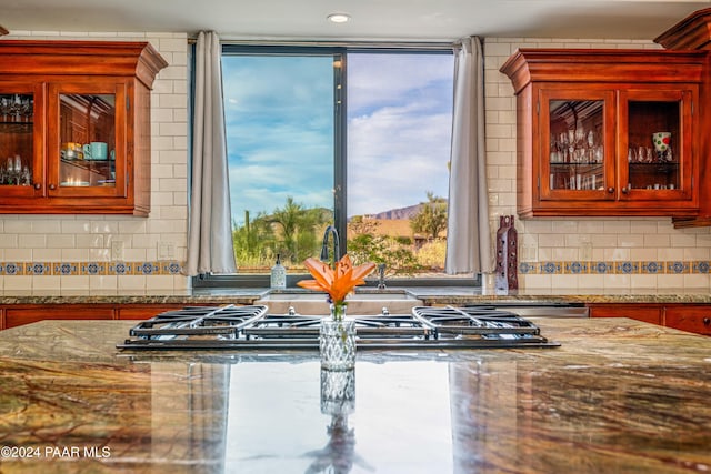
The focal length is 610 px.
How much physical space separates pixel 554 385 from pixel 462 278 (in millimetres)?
2910

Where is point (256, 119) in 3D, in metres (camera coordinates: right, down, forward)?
(-0.64, -0.76, 3.91)

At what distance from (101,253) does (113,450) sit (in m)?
3.24

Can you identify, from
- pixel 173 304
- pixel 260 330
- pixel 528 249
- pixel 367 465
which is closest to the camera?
pixel 367 465

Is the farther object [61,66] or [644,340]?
[61,66]

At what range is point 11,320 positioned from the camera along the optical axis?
309cm

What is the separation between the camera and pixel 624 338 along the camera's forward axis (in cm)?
161

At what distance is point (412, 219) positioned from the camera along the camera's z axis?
3.94 meters

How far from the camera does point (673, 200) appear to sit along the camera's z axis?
343 centimetres

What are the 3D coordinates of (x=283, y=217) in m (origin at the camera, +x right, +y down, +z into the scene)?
(-0.46, -0.13, 3.90)

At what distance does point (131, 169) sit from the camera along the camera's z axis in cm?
336

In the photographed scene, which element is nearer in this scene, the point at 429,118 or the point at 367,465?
the point at 367,465

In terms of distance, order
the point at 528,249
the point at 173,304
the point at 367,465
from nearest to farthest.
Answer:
the point at 367,465 < the point at 173,304 < the point at 528,249

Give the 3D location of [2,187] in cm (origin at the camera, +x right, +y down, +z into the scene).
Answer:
(-192, -27, 329)

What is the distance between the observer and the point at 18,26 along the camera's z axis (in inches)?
143

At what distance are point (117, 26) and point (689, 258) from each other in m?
3.82

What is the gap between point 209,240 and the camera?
367 centimetres

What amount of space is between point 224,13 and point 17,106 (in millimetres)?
1260

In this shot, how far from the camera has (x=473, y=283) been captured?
3.95 meters

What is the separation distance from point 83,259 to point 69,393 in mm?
2948

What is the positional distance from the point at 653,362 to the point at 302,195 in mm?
2853

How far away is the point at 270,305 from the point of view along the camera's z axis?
3.21 metres

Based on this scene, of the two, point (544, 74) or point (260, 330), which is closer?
point (260, 330)
